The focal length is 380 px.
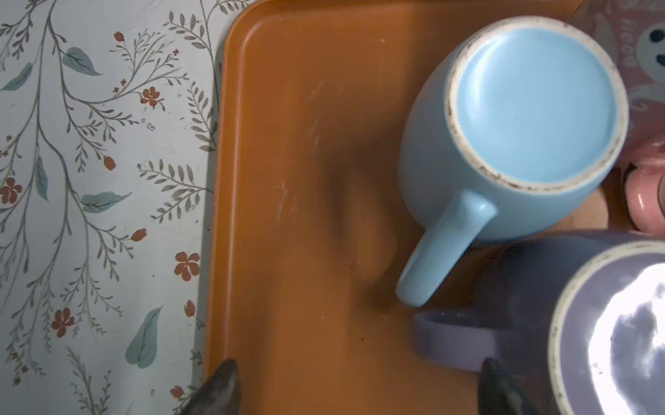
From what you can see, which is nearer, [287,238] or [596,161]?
[596,161]

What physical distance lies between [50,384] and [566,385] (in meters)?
0.27

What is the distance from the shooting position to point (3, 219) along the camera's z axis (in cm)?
26.3

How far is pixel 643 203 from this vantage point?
0.615 ft

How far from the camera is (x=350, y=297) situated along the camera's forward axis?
0.724 feet

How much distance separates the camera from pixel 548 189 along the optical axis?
0.370 feet

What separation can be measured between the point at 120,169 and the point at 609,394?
27.2 cm

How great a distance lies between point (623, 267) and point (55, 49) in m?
0.35

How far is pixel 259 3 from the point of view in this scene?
0.24 meters

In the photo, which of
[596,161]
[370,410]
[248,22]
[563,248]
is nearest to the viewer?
[596,161]

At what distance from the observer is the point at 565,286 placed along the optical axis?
0.13 metres

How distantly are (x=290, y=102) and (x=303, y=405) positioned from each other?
0.530 ft

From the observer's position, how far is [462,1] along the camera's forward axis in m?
0.23

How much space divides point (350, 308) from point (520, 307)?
0.10 metres

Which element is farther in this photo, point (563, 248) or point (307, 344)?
point (307, 344)

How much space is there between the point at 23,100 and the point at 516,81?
12.35 inches

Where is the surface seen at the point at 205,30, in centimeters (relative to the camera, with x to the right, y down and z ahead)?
(-8.7, -11.4, 25.7)

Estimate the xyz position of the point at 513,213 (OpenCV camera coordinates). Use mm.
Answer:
(60, 2, 124)

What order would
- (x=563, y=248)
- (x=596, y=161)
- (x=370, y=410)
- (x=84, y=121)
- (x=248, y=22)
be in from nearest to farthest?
(x=596, y=161), (x=563, y=248), (x=370, y=410), (x=248, y=22), (x=84, y=121)

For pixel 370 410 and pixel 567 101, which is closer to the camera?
pixel 567 101

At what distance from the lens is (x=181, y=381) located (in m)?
0.23

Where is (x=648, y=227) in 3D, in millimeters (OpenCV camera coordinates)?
(164, 9, 189)

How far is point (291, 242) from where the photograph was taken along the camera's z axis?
229 mm
